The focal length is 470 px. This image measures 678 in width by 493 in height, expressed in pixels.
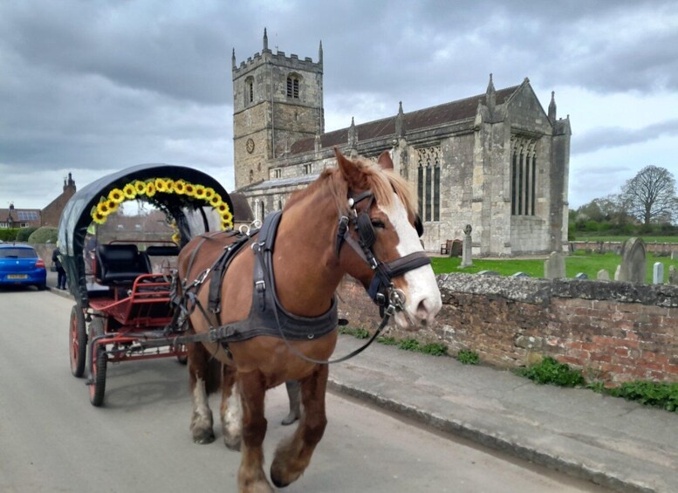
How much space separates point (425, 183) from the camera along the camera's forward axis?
32.3m

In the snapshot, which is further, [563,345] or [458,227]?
[458,227]

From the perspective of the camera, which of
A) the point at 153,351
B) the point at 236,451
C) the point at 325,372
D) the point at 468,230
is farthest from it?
the point at 468,230

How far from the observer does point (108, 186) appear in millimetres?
5059

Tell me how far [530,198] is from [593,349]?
1111 inches

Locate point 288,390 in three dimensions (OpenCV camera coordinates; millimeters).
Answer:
(-482, 1371, 4461)

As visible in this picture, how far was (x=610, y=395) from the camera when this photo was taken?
16.0 ft

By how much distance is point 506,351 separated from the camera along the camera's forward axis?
231 inches

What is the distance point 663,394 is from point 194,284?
448cm

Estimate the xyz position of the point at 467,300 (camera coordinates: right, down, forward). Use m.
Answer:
(1.72, 0.72, 6.27)

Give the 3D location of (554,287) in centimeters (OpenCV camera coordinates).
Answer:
(248, 47, 539)

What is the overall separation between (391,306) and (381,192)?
0.57 meters

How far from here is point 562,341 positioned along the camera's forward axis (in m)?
5.34

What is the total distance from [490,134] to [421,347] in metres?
24.8

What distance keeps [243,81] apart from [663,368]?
5719 cm

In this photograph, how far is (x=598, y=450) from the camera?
3.71 m

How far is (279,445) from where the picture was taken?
320 centimetres

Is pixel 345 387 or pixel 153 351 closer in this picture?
pixel 345 387

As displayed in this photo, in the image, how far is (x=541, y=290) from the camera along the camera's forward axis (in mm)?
5500

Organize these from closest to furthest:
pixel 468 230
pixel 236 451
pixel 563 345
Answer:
pixel 236 451
pixel 563 345
pixel 468 230

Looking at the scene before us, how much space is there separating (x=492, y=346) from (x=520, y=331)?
48 centimetres

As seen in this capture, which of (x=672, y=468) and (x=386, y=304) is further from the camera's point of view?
(x=672, y=468)

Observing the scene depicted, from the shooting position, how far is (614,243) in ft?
114
